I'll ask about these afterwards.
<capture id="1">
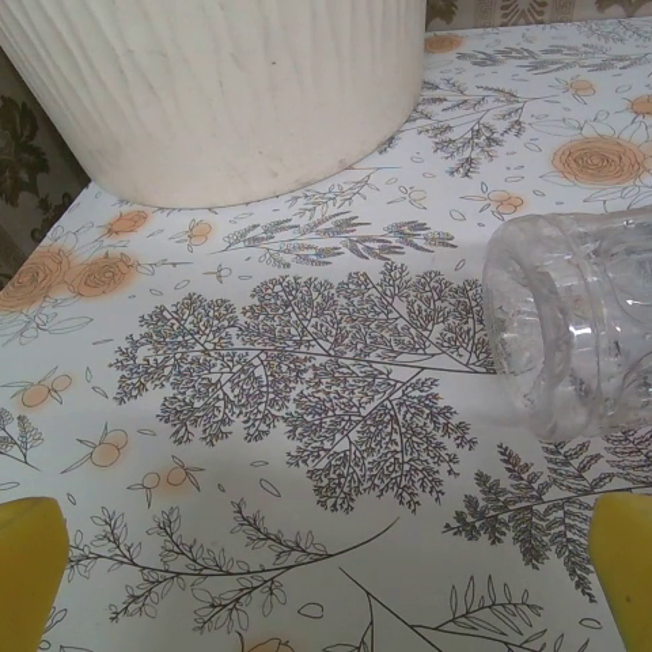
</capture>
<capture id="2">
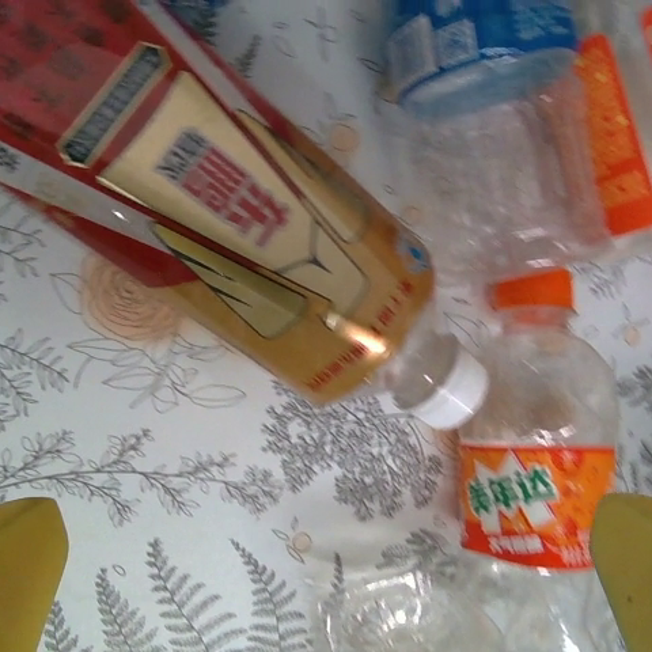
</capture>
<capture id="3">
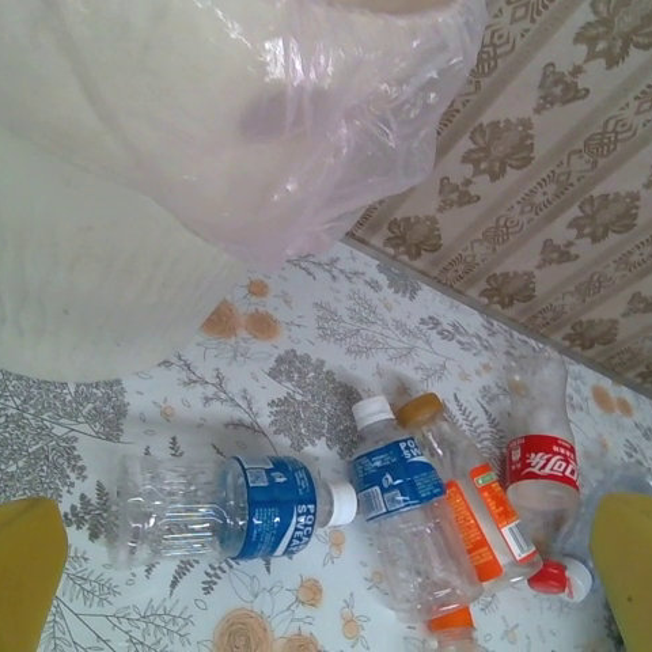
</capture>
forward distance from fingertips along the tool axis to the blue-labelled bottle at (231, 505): 0.182 m
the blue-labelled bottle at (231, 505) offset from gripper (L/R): Left 0.057 m
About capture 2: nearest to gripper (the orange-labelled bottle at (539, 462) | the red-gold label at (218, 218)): The red-gold label
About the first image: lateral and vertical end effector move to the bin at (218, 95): Left 0.044 m, up 0.063 m
